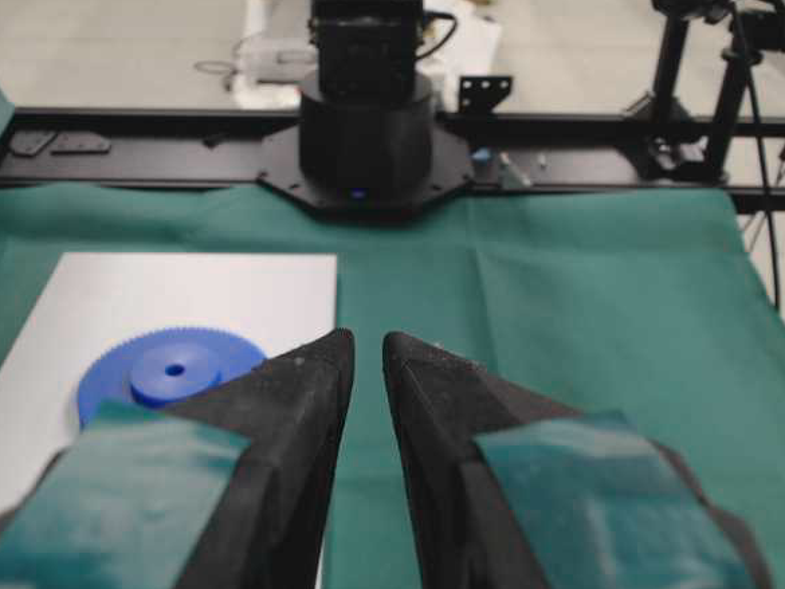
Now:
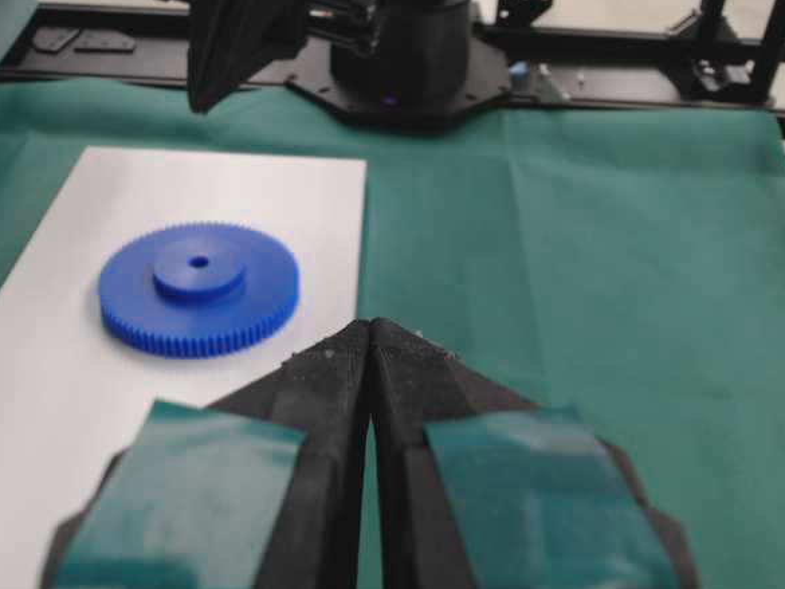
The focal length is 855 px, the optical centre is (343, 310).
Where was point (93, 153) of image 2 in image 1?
[70, 259]
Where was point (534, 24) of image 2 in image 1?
[495, 111]
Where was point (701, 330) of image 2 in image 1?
[667, 414]
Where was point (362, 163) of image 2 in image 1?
[333, 258]
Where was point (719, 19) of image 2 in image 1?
[672, 99]
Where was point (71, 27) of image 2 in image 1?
[48, 130]
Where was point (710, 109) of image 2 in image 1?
[667, 189]
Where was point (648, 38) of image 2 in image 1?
[605, 119]
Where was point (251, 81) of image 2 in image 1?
[223, 179]
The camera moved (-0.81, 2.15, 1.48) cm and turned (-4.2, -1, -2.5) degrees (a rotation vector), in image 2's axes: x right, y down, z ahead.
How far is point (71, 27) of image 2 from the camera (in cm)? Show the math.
In image 1: (48, 130)
Lens distortion: small
Corrected for the turn = (48, 130) rotated by (4.2, 1, 2.5) degrees = (69, 52)
Shift in y = 52 - 27 = 25 px
Pixels from centre = 52 - 310 = -258 px
Depth = (focal length * move down - pixels from centre * move ahead) / shift = (855 * 2.15 - (-258) * 1.48) / 25 = (1838.25 - (-381.84)) / 25 = 2220.09 / 25 = 88.8 cm
